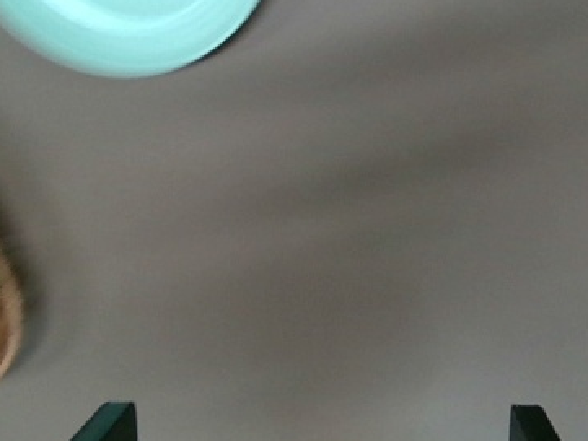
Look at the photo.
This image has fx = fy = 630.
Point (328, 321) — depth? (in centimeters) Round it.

52 centimeters.

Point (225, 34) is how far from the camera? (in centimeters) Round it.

41 centimeters.

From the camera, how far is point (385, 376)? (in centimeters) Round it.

54 centimeters.

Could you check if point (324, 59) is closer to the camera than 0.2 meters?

No.

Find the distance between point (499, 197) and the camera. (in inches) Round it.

18 inches.

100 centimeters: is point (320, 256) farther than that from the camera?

No.

